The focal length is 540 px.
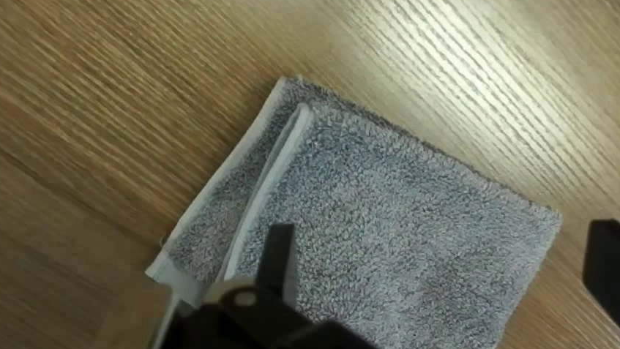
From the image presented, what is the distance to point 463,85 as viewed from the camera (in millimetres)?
303

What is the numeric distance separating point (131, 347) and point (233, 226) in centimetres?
19.6

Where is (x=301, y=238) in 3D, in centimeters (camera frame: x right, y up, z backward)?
(-0.4, -3.6, -30.1)

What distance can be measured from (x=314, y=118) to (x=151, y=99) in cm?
8.3

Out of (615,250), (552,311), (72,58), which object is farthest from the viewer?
(552,311)

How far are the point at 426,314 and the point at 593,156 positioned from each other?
0.14 meters

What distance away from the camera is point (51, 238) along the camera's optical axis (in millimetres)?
289

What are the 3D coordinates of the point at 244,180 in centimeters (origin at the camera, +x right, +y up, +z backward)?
(-3.4, -0.3, -29.3)

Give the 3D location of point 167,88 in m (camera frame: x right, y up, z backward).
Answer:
(-0.072, 0.044, -0.284)

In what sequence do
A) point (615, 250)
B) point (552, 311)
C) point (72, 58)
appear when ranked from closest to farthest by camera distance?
1. point (615, 250)
2. point (72, 58)
3. point (552, 311)

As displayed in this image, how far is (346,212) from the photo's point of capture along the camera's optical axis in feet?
0.99

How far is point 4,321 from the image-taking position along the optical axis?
0.29 m

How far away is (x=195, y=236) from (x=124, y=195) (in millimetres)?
42

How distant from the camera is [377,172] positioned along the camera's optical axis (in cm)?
30.1

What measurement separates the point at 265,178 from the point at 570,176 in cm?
18.7

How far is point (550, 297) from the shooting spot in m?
0.34

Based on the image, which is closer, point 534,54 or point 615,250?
point 615,250

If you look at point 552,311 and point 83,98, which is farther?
point 552,311

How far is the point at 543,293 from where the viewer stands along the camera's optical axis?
33.4 cm

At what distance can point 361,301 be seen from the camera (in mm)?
313

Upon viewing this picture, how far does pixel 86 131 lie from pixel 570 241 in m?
0.29

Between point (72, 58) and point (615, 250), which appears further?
point (72, 58)

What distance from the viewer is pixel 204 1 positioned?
0.917ft
